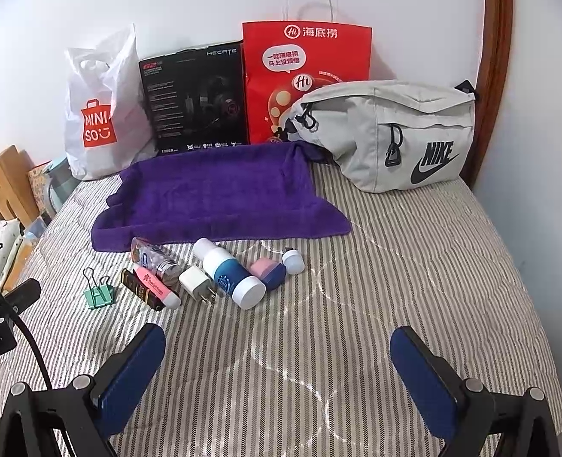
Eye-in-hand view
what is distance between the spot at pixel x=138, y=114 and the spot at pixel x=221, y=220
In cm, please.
My estimate is 34.3 centimeters.
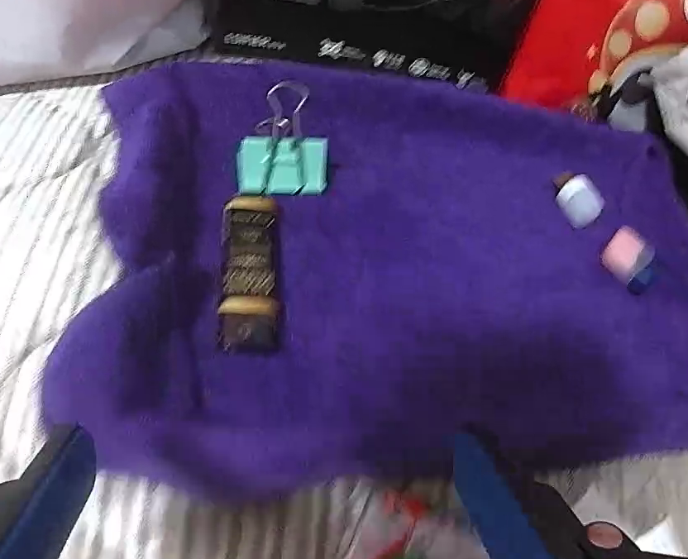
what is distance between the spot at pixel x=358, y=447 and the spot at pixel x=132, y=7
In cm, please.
My estimate is 26.5 centimeters.
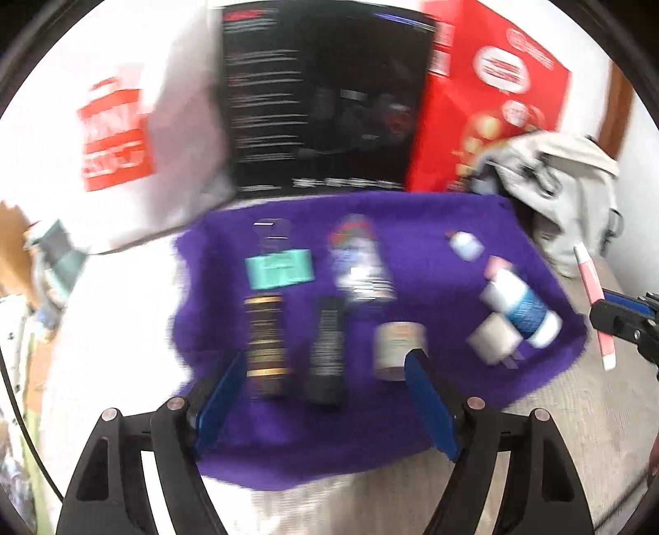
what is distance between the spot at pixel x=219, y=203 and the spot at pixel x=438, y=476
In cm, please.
My estimate is 33.9 centimeters.
